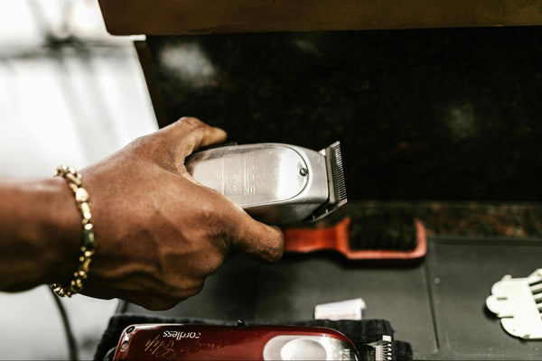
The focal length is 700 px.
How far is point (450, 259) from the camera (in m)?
0.526
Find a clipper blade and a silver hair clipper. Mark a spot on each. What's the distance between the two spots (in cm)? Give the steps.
Clipper blade: at (332, 182), depth ≈ 44.1 cm
Silver hair clipper: at (274, 180), depth ≈ 42.6 cm
Offset across the image ≈ 3.7 cm
Depth offset = 44.1 − 42.6 = 1.5 cm
Straight-line distance = √(offset across the image² + depth offset²) = √(3.7² + 1.5²) = 4.0 cm
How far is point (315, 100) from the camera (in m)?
0.499
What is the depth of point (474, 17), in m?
0.420
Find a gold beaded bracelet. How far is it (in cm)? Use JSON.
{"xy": [86, 236], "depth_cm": 35.8}
